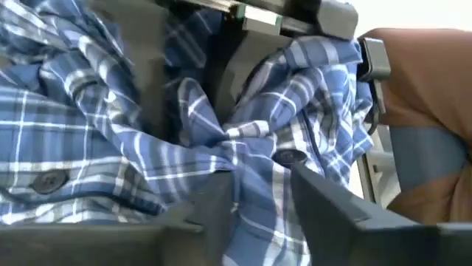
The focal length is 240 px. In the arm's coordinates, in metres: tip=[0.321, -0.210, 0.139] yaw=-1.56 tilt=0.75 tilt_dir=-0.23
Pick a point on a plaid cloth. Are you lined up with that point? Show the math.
Plaid cloth: at (222, 140)
Where the gripper would land, going straight down: (260, 177)
Offset right in the picture ≈ -0.018 m
Offset up in the picture ≈ 0.017 m
Picture right, in the arm's axes = (cos(yaw), sin(yaw)) = (cos(-1.56), sin(-1.56)) = (0.011, -1.000)
Picture up, in the arm's axes = (-sin(yaw), cos(yaw)) = (1.000, 0.011)
Move = offset right × picture right + offset up × picture up = -0.018 × (0.011, -1.000) + 0.017 × (1.000, 0.011) = (0.017, 0.018) m
Target = tip + move = (0.321, -0.210) + (0.017, 0.018) = (0.338, -0.192) m
Length of the move = √(0.017² + 0.018²) = 0.025 m
Lined up (within 0.02 m)? 0.025 ≥ 0.02, so no
